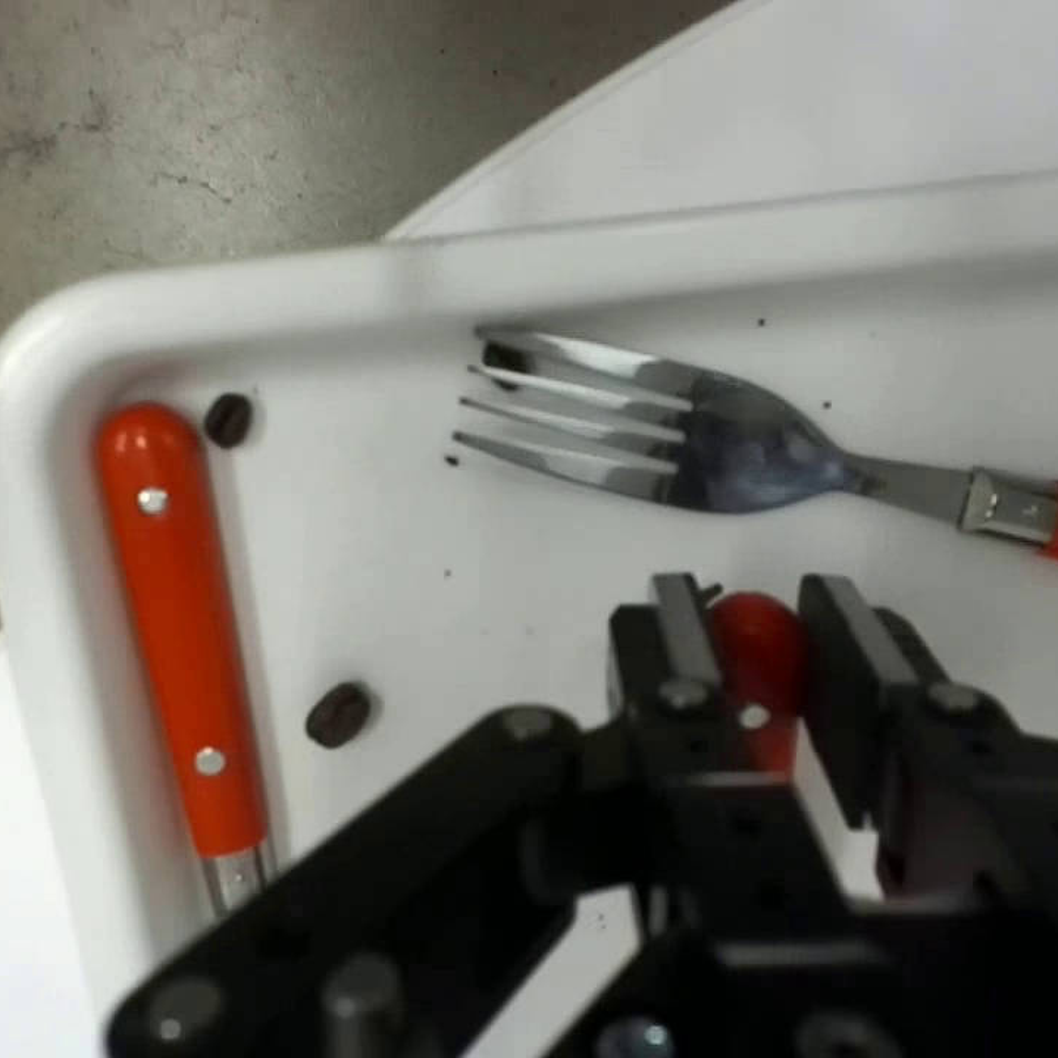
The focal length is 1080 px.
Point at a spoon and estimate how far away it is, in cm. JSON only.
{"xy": [760, 664], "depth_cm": 16.1}
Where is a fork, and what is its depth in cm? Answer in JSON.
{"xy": [763, 447], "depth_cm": 19.1}
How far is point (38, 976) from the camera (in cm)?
21.2
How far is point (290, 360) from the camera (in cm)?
18.7
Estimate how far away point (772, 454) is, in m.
0.192
